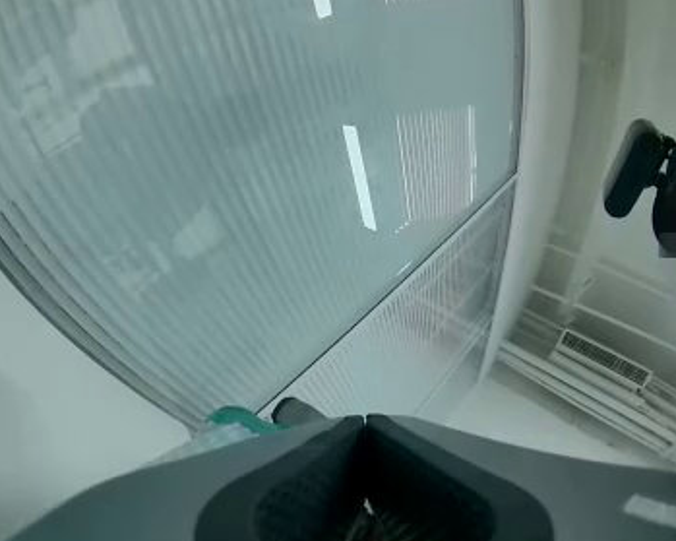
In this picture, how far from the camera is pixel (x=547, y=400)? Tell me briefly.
Close to 7.7 feet.
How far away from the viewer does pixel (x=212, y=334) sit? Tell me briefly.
I'd estimate 1.8 feet.
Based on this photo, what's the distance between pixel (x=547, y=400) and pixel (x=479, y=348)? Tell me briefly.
Estimated: 4.4 feet.
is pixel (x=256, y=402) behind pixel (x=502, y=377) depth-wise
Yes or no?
no
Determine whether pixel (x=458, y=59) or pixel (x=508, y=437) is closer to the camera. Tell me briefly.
I'd say pixel (x=458, y=59).
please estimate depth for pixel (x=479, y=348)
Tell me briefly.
Maybe 6.4 feet.
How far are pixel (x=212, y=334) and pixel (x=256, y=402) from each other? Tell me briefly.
About 0.8 feet apart.
